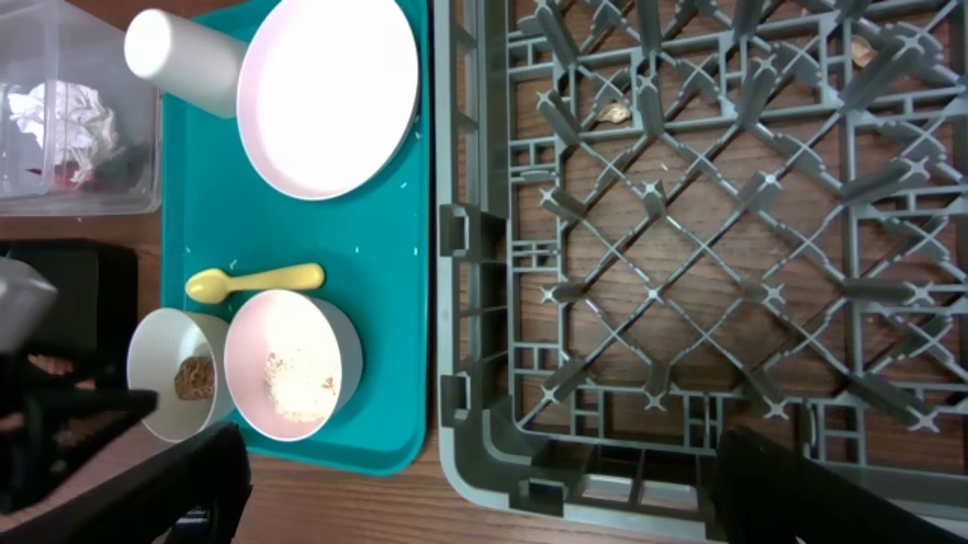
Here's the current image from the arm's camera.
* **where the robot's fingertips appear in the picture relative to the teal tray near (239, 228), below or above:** Below
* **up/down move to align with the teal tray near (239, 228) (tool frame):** Down by 9 cm
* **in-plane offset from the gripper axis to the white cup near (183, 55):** Left by 24 cm, then up by 7 cm
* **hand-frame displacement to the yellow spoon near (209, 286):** Left by 25 cm, then down by 13 cm, then forward by 34 cm
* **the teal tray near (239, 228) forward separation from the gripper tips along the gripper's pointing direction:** 37 cm
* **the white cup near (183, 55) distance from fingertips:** 44 cm
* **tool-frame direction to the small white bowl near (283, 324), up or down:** Down
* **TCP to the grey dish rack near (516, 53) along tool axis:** 31 cm
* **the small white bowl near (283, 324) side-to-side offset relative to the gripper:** Left by 17 cm
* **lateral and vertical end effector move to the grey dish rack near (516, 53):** Right by 2 cm, then up by 7 cm
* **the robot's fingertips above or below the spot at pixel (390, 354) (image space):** Below
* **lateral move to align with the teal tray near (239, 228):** Left by 23 cm
